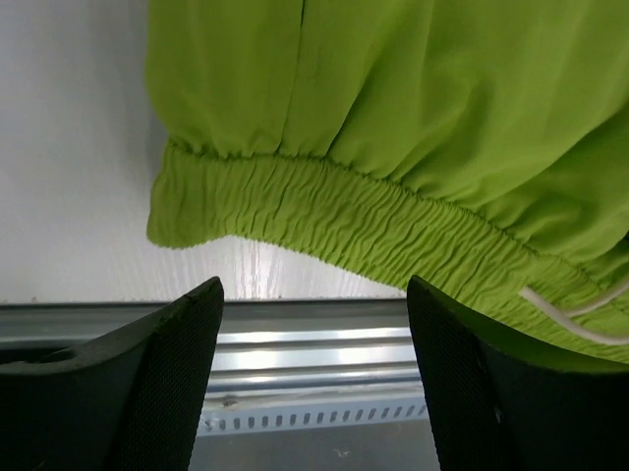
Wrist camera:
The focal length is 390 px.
| farther item, the spot at (454, 387) vs the spot at (492, 49) | the spot at (492, 49) |
| the spot at (125, 331) ↔ the spot at (516, 393) distance | 8.7 centimetres |
| farthest of the spot at (600, 164) and the spot at (516, 393) | the spot at (600, 164) |
| viewer distance to the spot at (367, 357) | 27.3 centimetres |
| greater camera distance (the spot at (125, 331), the spot at (264, 190)) | the spot at (264, 190) |
